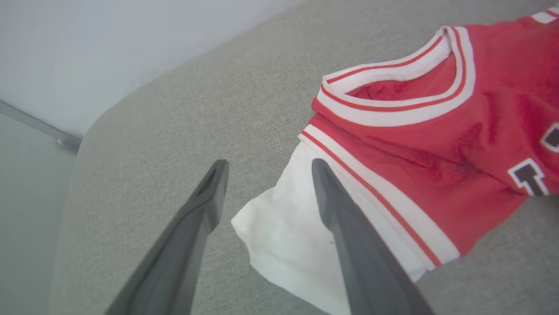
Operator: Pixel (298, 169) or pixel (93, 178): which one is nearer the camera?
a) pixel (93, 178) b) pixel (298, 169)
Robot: b)
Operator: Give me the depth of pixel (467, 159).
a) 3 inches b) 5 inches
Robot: b)
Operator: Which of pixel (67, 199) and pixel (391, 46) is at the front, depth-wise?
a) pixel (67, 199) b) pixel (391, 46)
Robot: b)
